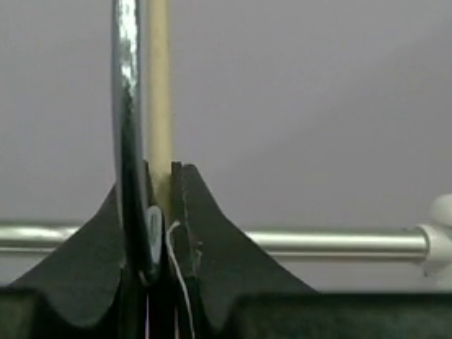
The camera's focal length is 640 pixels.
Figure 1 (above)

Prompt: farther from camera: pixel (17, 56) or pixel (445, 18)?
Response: It's pixel (445, 18).

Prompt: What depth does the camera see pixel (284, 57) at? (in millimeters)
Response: The depth is 674 mm.

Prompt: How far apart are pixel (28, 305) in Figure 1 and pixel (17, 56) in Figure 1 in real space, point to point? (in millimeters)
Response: It comes to 613 mm.

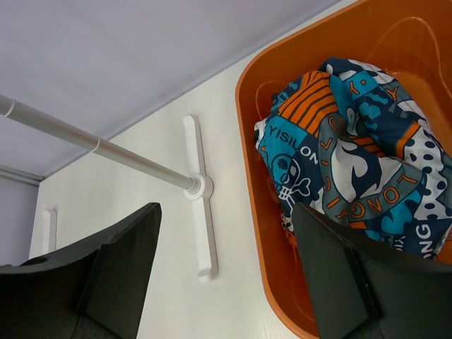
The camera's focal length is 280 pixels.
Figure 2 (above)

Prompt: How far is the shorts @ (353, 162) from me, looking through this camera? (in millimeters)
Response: Roughly 290 mm.

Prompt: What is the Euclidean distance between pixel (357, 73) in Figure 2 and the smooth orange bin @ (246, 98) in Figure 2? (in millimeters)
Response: 152 mm or so.

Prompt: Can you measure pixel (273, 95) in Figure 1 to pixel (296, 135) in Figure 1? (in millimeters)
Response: Best guess: 53 mm.

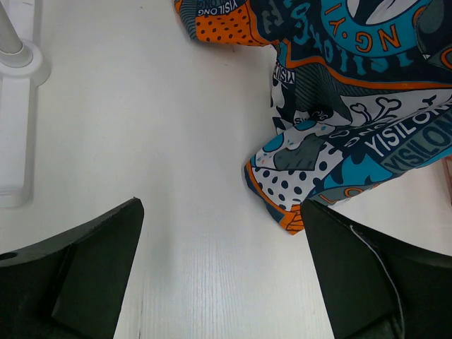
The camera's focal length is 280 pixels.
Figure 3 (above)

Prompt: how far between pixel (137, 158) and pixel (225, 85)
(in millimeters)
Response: About 184 mm.

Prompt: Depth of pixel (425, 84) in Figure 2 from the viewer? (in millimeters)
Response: 413 mm, roughly.

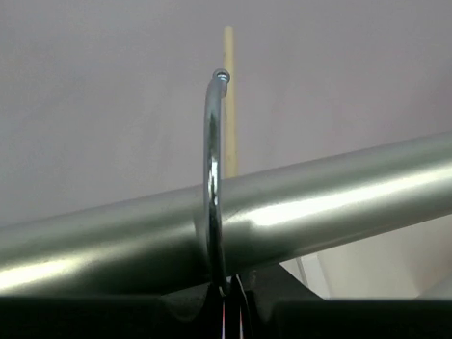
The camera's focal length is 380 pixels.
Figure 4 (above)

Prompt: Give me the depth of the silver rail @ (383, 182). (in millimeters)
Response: Looks like 91 mm.

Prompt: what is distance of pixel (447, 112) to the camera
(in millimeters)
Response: 622 mm, roughly.

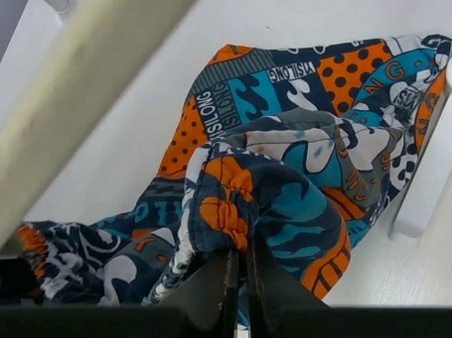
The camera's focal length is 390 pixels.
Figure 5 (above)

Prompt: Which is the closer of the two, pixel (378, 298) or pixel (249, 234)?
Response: Pixel (249, 234) is in front.

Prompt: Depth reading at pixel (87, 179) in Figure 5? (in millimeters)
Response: Close to 529 mm.

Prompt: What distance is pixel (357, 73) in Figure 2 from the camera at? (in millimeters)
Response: Roughly 333 mm.

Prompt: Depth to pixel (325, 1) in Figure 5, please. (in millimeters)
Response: Roughly 468 mm from the viewpoint.

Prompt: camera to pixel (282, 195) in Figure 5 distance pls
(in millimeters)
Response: Looks like 154 mm.

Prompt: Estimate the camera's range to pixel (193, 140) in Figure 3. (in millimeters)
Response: Depth: 396 mm.

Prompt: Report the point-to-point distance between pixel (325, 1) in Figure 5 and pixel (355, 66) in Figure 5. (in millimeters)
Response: About 96 mm, straight-line.

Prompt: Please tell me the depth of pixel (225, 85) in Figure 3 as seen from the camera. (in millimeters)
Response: Pixel (225, 85) in Figure 3 sits about 440 mm away.

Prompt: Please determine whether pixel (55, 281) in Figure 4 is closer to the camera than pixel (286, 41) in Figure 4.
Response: Yes.

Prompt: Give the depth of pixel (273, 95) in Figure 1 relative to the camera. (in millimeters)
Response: Roughly 682 mm from the viewpoint.

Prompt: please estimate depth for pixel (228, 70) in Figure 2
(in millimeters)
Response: That's 673 mm.

